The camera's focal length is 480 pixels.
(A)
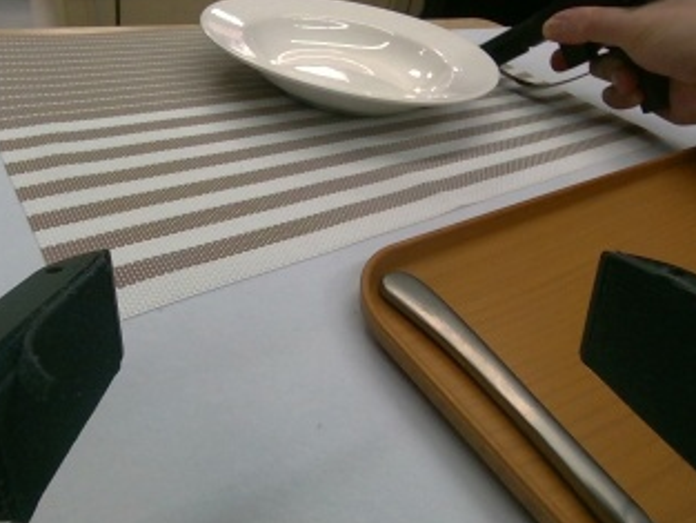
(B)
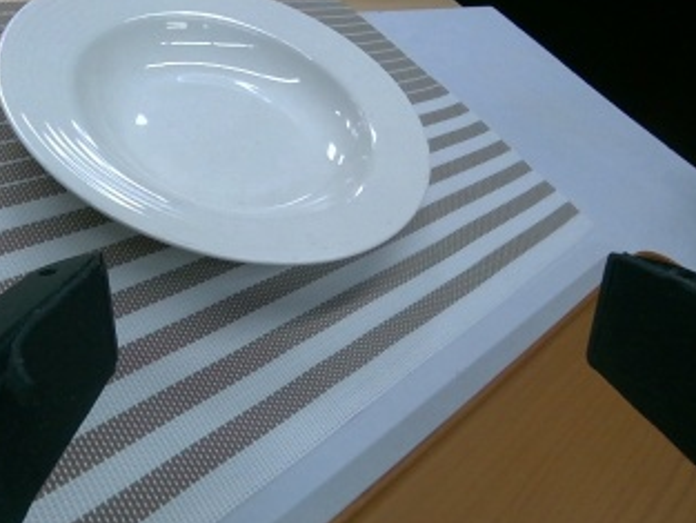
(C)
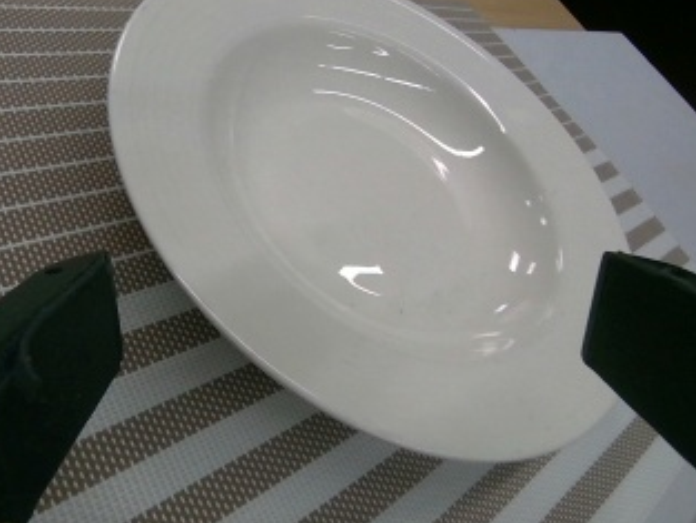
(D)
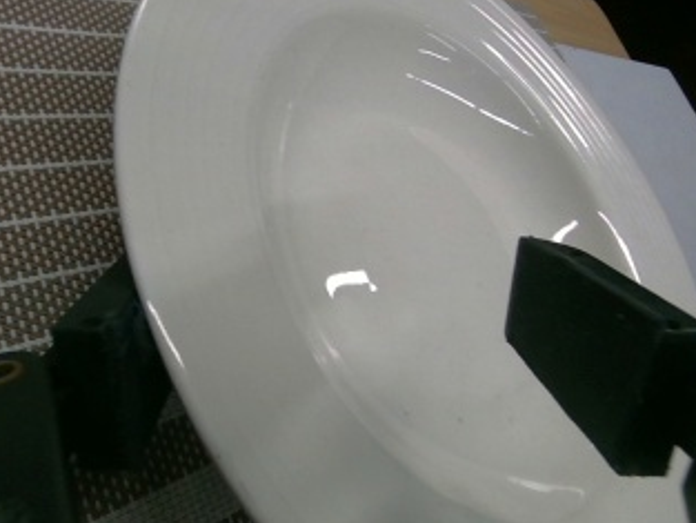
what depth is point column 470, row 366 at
15.4 cm
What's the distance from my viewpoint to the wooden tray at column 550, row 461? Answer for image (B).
22.1 cm
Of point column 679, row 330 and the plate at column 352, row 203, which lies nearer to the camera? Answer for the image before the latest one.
Point column 679, row 330
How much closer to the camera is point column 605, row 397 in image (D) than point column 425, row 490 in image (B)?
10.8 cm
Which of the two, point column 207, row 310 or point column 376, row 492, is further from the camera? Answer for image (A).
Point column 207, row 310
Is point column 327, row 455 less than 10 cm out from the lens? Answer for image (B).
Nope
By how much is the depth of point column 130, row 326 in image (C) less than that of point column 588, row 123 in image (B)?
34.2 cm
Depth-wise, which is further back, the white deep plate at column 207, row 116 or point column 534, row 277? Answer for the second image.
Point column 534, row 277
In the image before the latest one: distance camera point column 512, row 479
17.4 cm
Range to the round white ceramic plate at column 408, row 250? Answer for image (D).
15.6 cm
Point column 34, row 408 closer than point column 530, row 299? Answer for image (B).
Yep
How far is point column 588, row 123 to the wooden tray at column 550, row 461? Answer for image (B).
36.3 cm
